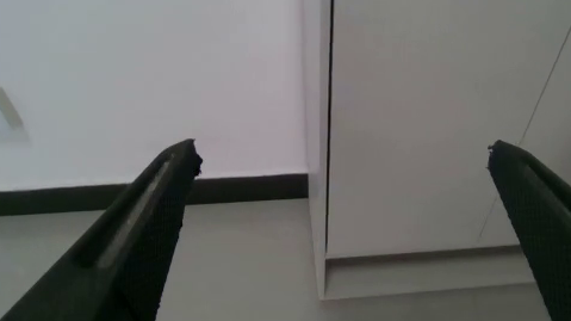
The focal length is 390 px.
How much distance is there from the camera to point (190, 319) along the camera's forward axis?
561mm

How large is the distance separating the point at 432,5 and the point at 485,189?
249 millimetres

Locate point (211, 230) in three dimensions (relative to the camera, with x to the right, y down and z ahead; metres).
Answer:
(-0.123, 0.119, 0.668)

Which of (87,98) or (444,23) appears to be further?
(87,98)

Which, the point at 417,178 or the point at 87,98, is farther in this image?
the point at 87,98

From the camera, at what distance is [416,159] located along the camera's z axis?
41.7 centimetres

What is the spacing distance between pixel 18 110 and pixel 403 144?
551 mm

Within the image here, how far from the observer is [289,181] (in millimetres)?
695

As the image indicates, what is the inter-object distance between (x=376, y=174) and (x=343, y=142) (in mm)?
63

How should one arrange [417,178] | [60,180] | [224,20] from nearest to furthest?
[417,178] < [224,20] < [60,180]

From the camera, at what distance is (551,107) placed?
0.378 metres

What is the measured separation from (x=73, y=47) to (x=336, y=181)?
403 millimetres

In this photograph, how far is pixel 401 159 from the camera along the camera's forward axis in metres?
0.414

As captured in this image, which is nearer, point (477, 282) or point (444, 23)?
point (444, 23)

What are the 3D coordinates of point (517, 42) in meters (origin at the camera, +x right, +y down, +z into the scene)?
(0.210, -0.107, 0.338)

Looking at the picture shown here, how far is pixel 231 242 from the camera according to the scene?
651 millimetres

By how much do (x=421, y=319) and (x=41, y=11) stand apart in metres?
0.653

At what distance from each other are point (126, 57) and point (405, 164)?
40.4cm

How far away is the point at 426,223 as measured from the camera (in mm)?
489

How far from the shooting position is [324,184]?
42.4cm

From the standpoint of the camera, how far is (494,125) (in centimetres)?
39.6

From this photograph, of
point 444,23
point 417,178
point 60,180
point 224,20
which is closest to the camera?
point 444,23

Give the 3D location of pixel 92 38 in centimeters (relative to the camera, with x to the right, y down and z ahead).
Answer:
(-25.6, -16.2, 54.3)
